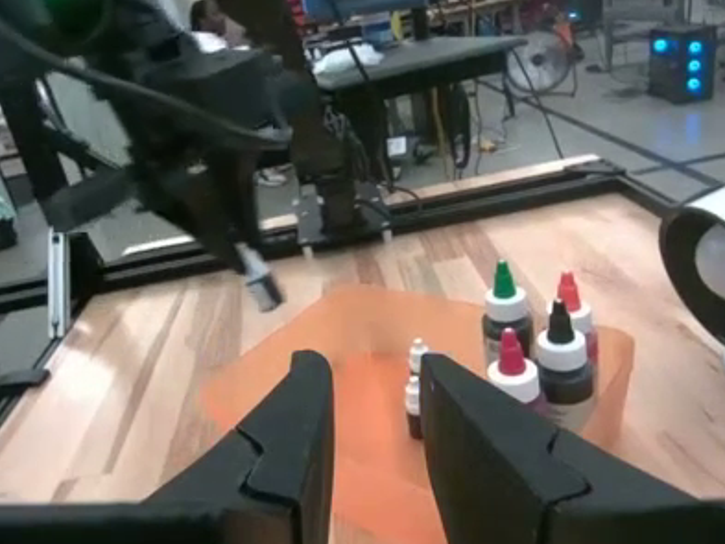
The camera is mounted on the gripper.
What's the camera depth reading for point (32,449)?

0.50 meters.

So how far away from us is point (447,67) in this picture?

1.35 meters.

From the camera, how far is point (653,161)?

3.32 meters.

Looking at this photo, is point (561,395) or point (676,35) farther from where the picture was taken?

Point (676,35).

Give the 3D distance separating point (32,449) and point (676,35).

4.70 meters.

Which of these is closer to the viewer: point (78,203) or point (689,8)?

Point (78,203).

